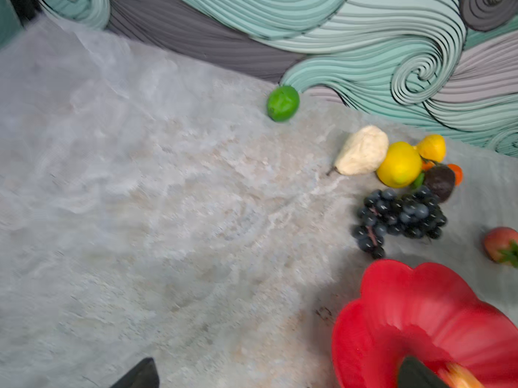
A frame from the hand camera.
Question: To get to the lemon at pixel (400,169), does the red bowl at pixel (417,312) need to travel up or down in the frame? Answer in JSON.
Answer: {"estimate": "up"}

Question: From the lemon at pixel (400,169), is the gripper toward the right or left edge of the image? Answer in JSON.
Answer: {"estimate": "left"}

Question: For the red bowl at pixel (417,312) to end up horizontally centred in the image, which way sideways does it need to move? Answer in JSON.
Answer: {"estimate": "left"}

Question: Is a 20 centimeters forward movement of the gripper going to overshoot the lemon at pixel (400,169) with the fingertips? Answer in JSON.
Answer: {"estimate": false}

